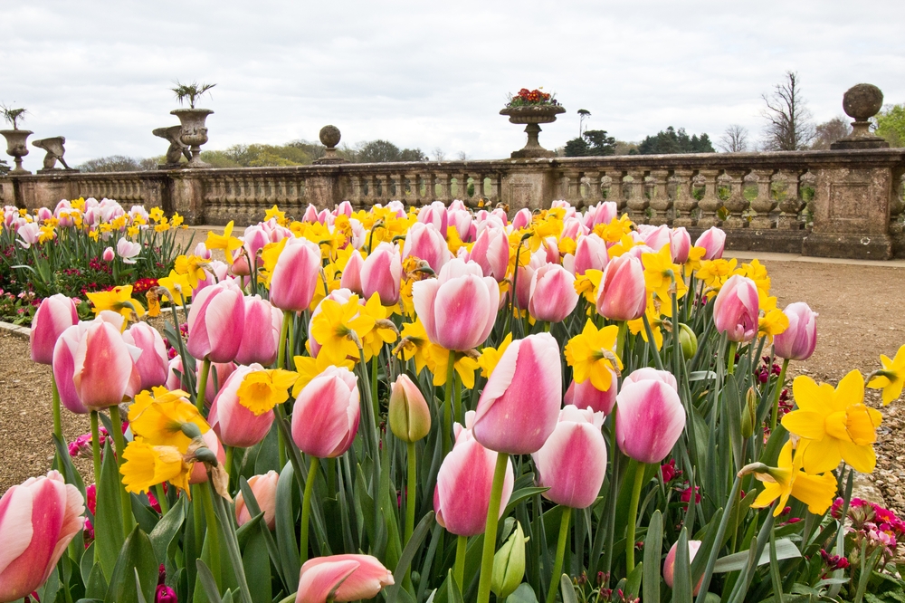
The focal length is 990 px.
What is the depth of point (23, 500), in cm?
59.4
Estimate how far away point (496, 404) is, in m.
0.59
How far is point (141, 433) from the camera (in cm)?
59.5
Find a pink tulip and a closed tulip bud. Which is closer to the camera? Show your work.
Pink tulip: pixel (468, 485), depth ≈ 64.6 cm
Closed tulip bud: pixel (521, 397), depth ≈ 58.6 cm
Comparison: 58.6 < 64.6
Closer to the camera: closed tulip bud
